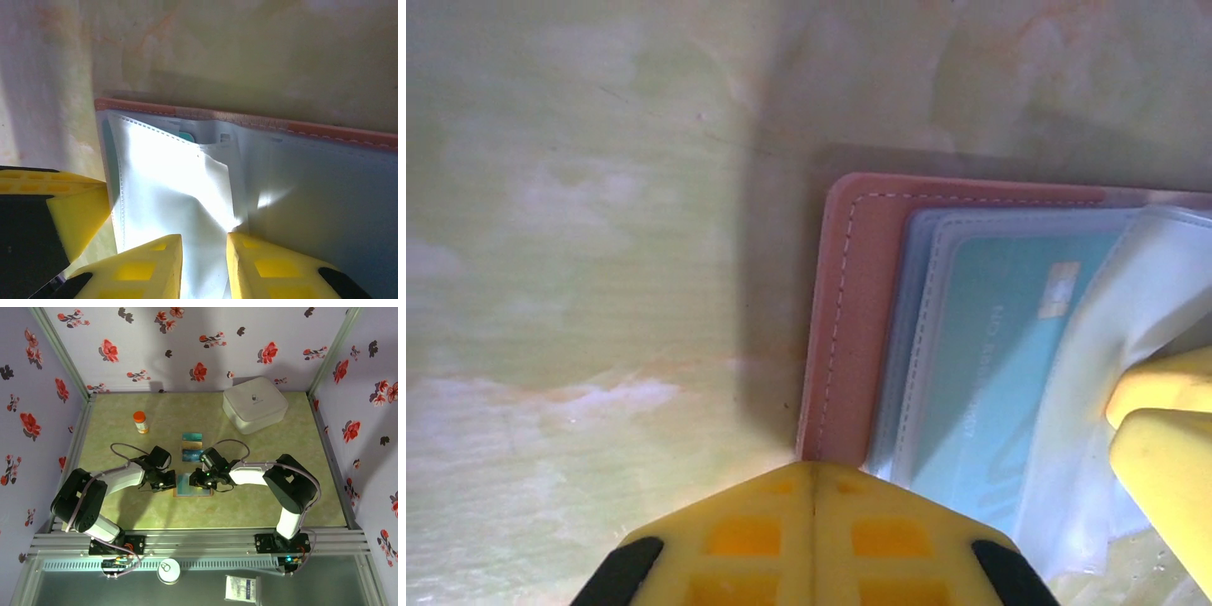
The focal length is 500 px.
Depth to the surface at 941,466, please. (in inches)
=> 4in.
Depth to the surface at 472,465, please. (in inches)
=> 3in.
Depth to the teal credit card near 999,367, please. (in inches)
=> 4in.
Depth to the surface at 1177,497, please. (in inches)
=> 4in.
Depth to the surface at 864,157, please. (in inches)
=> 3in.
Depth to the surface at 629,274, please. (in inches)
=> 3in.
